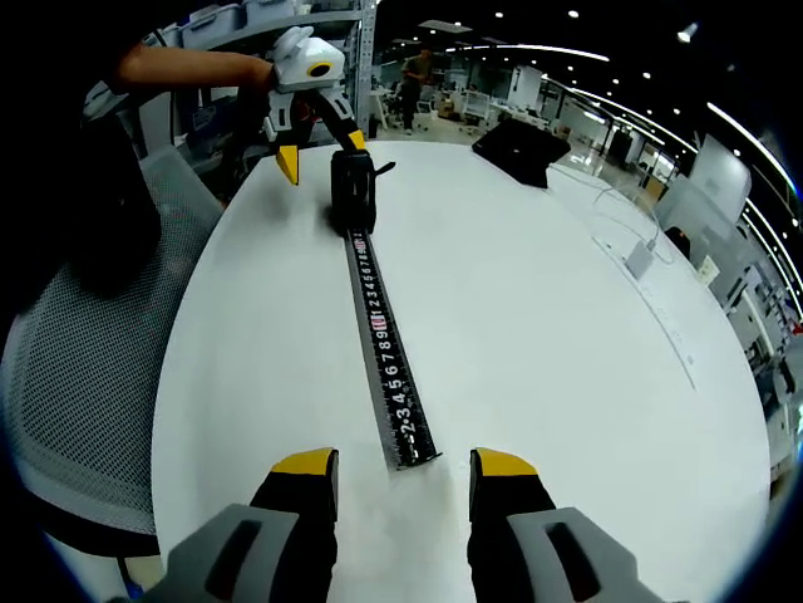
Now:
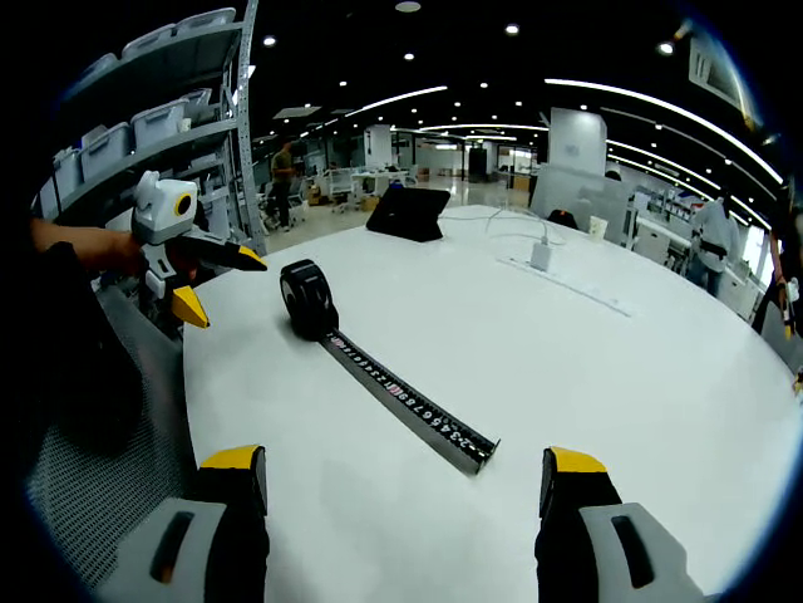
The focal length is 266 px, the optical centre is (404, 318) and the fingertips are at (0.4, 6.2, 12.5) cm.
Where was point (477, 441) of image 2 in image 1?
[421, 436]
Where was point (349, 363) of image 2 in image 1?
[354, 272]
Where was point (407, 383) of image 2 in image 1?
[395, 321]
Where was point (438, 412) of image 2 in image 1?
[405, 374]
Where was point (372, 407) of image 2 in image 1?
[347, 330]
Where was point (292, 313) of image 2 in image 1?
[333, 199]
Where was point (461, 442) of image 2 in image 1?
[403, 425]
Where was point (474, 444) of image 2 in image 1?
[416, 436]
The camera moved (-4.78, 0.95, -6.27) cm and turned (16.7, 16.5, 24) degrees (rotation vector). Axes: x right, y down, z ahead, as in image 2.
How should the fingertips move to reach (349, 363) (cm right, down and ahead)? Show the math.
In image 1: (354, 272)
Lens distortion: small
Without the rotation = (354, 272) rotated by (-16.7, -16.5, -24) degrees = (269, 392)
Disparity in x = 269 - 349 = -80 px
Pixels from centre = 269 - 404 = -135 px
Depth = (focal length * move right - pixels from centre * move ahead) / disparity = (266 * (-4.78) - (-135) * (-6.27)) / (-80) = (-1271.48 - 846.45) / (-80) = -2117.93 / (-80) = 26.5 cm
Right of the camera: about -5.6 cm
Down from the camera: about 4.6 cm
From the fingertips = (right, down, depth) - fingertips = (-5.6, 4.6, 26.5) - (0.4, 6.2, 12.5) = (-6.0, -1.6, 14.0) cm
If I closed now, would that point be between the fingertips? no
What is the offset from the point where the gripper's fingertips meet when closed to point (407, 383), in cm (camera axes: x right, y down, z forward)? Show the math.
In image 1: (395, 321)
Lens distortion: small
Without the rotation = (395, 321) rotated by (-16.7, -16.5, -24) degrees = (334, 423)
Disparity in x = 334 - 407 = -73 px
Pixels from centre = 334 - 404 = -70 px
Depth = (focal length * move right - pixels from centre * move ahead) / disparity = (266 * (-4.78) - (-70) * (-6.27)) / (-73) = (-1271.48 - 438.9) / (-73) = -1710.38 / (-73) = 23.4 cm
Right of the camera = (x - centre x) * depth / focal length = (407 - 404) * 23.4 / 266 = 0.3 cm
Down from the camera = (y - centre y) * depth / focal length = (383 - 318) * 23.4 / 266 = 5.7 cm
From the fingertips = (right, down, depth) - fingertips = (0.3, 5.7, 23.4) - (0.4, 6.2, 12.5) = (-0.1, -0.5, 10.9) cm
If I closed now, would that point be between the fingertips? no
